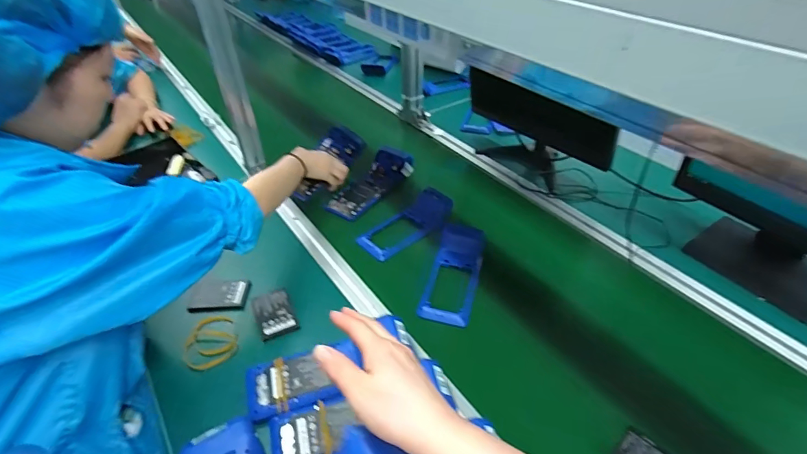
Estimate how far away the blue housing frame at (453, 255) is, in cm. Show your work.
Edge pixels: (467, 225), (440, 323)
Real size ≈ 17.4 cm
Size in the image = sqrt((467 - 440)^2 + (323 - 225)^2) = 102 px
Focal length ≈ 440 px
Distance = focal length * real size / size in the image = 440 * 17.4 / 102 = 75.1 cm
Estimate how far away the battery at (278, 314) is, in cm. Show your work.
Edge pixels: (266, 293), (282, 335)
Real size ≈ 7.2 cm
Size in the image = sqrt((282 - 266)^2 + (335 - 293)^2) = 45 px
Distance = focal length * real size / size in the image = 440 * 7.2 / 45 = 70.4 cm
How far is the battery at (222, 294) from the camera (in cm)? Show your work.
Edge pixels: (187, 298), (248, 294)
Real size ≈ 10.3 cm
Size in the image = sqrt((248 - 187)^2 + (298 - 294)^2) = 61 px
Distance = focal length * real size / size in the image = 440 * 10.3 / 61 = 74.3 cm
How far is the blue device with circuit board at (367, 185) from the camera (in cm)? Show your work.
Edge pixels: (405, 152), (340, 217)
Real size ≈ 19.5 cm
Size in the image = sqrt((405 - 340)^2 + (217 - 152)^2) = 92 px
Distance = focal length * real size / size in the image = 440 * 19.5 / 92 = 93.3 cm
